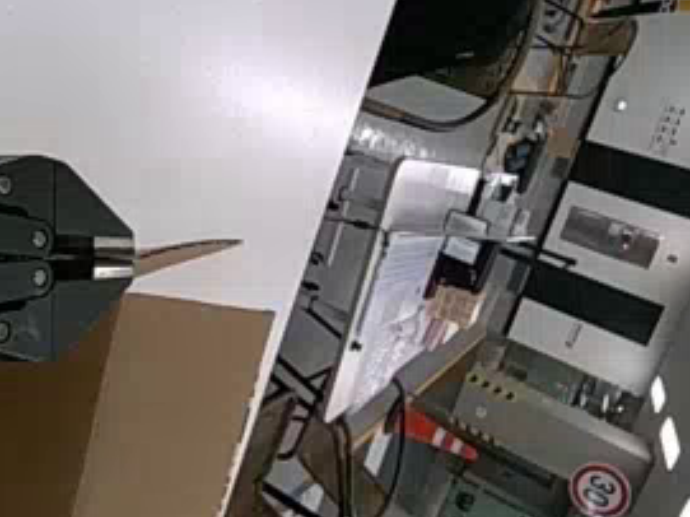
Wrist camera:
the depth at pixel column 444, row 59? Roughly is fine. Answer: 1.14 metres
Out of pixel column 215, row 205 and pixel column 215, row 24, which is closer in? Answer: Pixel column 215, row 24
From this vantage point, how far off is pixel column 365, row 131? Roughly is fine. Answer: 2.72 metres
Could you estimate how far pixel column 515, row 8 is from the camera? Roughly is fine. Answer: 1.08 metres
farther from camera: pixel column 451, row 6 than pixel column 248, row 21? Answer: Yes
What's the length of the vector from pixel column 451, row 6 to pixel column 444, row 59? Roughly is fine. Answer: 0.10 metres
what is distance between pixel column 215, row 24 and pixel column 365, row 131
Roughly is fine. Answer: 2.39 metres
